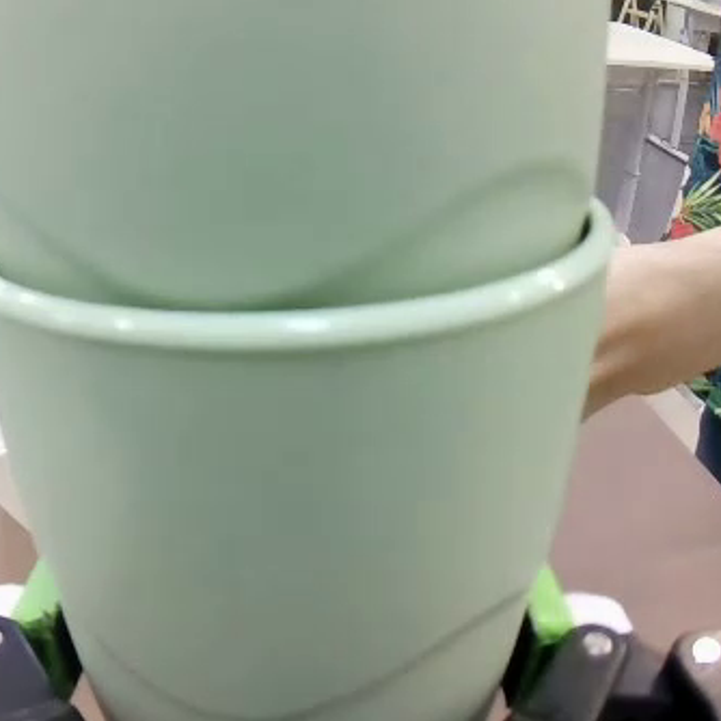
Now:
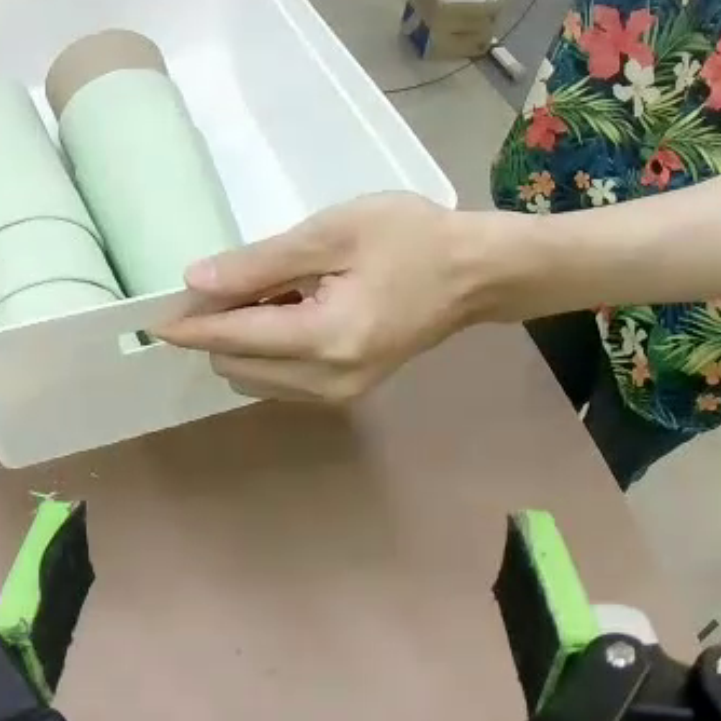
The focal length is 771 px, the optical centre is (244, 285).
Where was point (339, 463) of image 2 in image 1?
hidden
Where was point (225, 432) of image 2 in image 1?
hidden
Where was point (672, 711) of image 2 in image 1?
on the gripper
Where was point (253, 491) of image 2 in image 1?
hidden
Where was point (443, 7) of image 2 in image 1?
hidden
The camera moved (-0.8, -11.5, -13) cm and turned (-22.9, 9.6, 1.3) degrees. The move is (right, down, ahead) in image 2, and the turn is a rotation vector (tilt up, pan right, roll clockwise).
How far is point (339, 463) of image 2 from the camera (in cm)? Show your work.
Same point in image 1: hidden, so can't triangulate
Depth by eye ≈ 56.0 cm
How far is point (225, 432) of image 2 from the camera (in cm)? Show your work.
Same point in image 1: hidden, so can't triangulate
Depth by eye ≈ 57.1 cm
